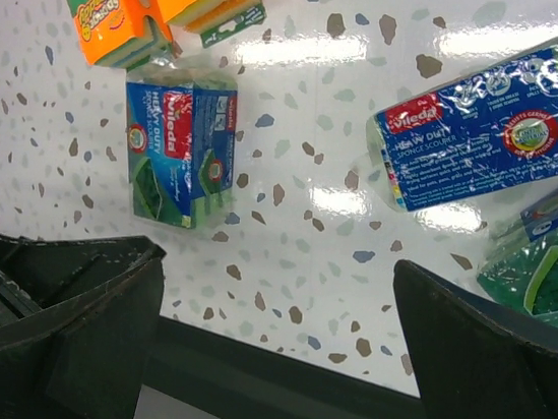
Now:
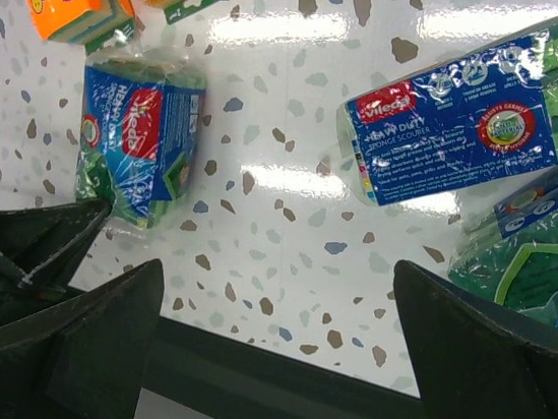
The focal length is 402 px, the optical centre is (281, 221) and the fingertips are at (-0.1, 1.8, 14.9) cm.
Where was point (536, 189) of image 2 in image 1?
out of view
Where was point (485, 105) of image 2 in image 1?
[508, 114]
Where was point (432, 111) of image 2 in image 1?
[458, 120]
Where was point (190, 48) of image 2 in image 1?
[224, 68]
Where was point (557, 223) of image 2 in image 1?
out of view
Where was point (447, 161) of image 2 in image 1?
[474, 167]
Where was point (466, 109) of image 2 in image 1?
[490, 117]
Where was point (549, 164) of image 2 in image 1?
out of view
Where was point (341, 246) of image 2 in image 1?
[369, 255]
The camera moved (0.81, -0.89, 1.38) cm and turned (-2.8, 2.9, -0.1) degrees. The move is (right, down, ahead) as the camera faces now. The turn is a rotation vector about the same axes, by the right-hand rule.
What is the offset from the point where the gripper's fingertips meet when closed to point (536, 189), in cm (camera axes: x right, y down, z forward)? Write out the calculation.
Same point in image 1: out of view, so can't triangulate
Estimated depth ~ 24.1 cm
Right of the camera ~ 15.5 cm
Down from the camera ~ -2.0 cm
From the fingertips = (right, down, depth) - fingertips = (15.5, -2.0, 24.1) - (-0.1, 1.8, 14.9) = (15.6, -3.8, 9.2) cm
Between the fingers? no
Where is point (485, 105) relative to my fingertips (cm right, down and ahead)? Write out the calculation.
Same point in image 1: (508, 114)
Lens distortion: small
Without the rotation = (508, 114) rotated by (2.8, -2.9, 0.1) degrees = (485, 96)
Disparity in y = 96 - 105 = -9 px, too small to triangulate
Estimated depth ~ 19.5 cm
Right of the camera = (x - centre x) * depth / focal length = (485 - 281) * 19.5 / 402 = 9.9 cm
Down from the camera = (y - centre y) * depth / focal length = (105 - 221) * 19.5 / 402 = -5.6 cm
From the fingertips = (right, down, depth) - fingertips = (9.9, -5.6, 19.5) - (-0.1, 1.8, 14.9) = (10.0, -7.4, 4.6) cm
Between the fingers? no
